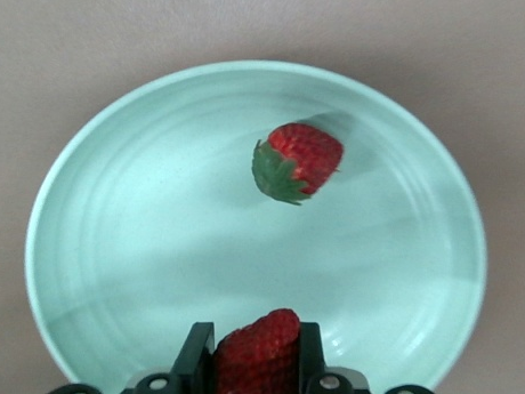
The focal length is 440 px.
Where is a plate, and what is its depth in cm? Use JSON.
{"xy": [155, 238], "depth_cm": 20.3}
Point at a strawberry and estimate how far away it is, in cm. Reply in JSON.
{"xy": [299, 155], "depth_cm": 16.3}
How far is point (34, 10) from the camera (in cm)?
17.6
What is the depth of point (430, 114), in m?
0.196
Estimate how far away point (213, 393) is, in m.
0.141
